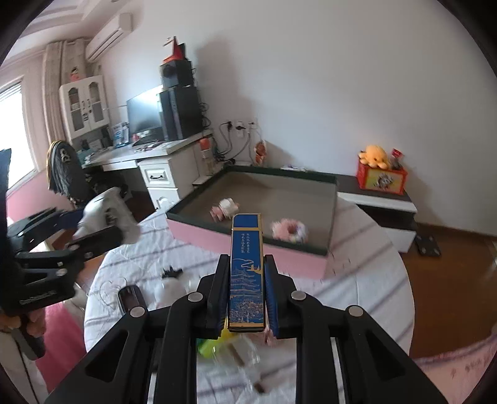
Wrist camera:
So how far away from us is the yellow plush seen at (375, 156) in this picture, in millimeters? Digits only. 912
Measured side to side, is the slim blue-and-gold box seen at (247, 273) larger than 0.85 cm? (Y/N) Y
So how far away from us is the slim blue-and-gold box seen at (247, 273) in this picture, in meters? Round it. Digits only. 0.10
